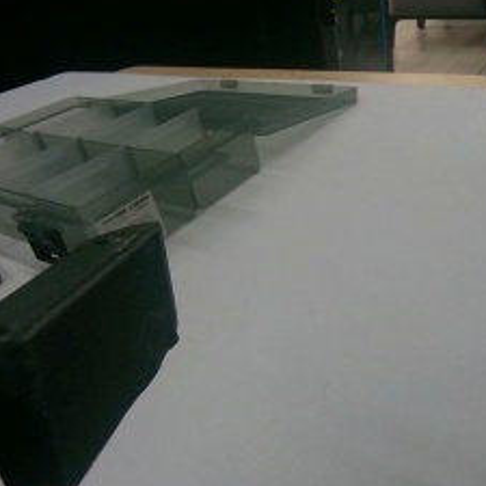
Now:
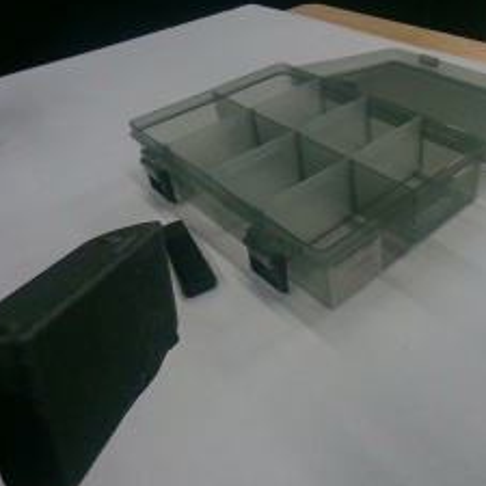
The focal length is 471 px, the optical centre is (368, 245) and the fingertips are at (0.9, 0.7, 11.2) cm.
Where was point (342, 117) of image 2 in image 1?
[129, 124]
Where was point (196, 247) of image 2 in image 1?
out of view
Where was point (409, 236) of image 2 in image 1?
[192, 203]
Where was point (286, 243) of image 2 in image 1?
[55, 214]
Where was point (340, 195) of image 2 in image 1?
[123, 177]
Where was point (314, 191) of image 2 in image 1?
[94, 176]
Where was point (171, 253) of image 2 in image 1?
out of view
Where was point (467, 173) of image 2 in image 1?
[239, 143]
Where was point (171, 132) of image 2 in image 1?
out of view
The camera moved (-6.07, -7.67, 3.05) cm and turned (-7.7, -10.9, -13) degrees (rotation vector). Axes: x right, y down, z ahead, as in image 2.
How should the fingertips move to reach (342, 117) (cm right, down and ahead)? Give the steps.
In image 1: (129, 124)
Lens distortion: small
Without the rotation = (129, 124) rotated by (7.7, 10.9, 13) degrees = (262, 24)
Disparity in y = 24 − 117 = -93 px
Pixels from centre = 24 − 245 = -221 px
Depth = (focal length × move down − pixels from centre × move ahead) ÷ disparity = (471 × (-7.67) − (-221) × 3.05) ÷ (-93) = (-3612.57 − (-674.05)) ÷ (-93) = -2938.52 ÷ (-93) = 31.6 cm
Right of the camera = (x − centre x) × depth ÷ focal length = (342 − 368) × 31.6 ÷ 471 = -1.7 cm
Down from the camera = (y − centre y) × depth ÷ focal length = (117 − 245) × 31.6 ÷ 471 = -8.6 cm
From the fingertips = (right, down, depth) − fingertips = (-1.7, -8.6, 31.6) − (0.9, 0.7, 11.2) = (-2.6, -9.3, 20.4) cm
Would closing now pinch that exact spot? no
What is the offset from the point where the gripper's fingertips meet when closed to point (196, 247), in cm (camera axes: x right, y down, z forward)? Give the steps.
In image 1: out of view, so can't triangulate
Estimated depth ≈ 26.5 cm
Right of the camera = (x − centre x) × depth ÷ focal length = (196 − 368) × 26.5 ÷ 471 = -9.7 cm
Down from the camera = (y − centre y) × depth ÷ focal length = (247 − 245) × 26.5 ÷ 471 = 0.1 cm
From the fingertips = (right, down, depth) − fingertips = (-9.7, 0.1, 26.5) − (0.9, 0.7, 11.2) = (-10.6, -0.6, 15.3) cm
Would closing now pinch that exact spot? no
